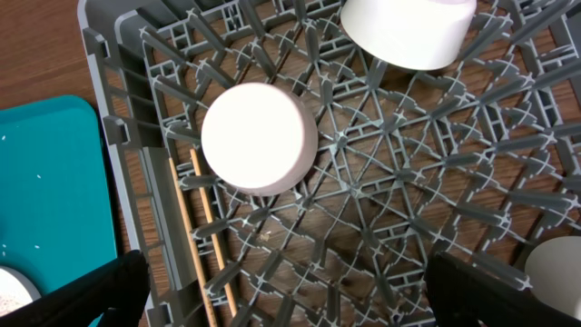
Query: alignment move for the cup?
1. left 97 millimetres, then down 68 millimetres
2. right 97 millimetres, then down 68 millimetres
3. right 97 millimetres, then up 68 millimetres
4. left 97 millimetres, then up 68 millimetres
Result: 3. right 97 millimetres, then up 68 millimetres
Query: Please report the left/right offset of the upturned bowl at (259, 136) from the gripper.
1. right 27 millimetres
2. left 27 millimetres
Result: 2. left 27 millimetres
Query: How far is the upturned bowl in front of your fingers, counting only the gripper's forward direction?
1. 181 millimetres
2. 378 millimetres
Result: 1. 181 millimetres
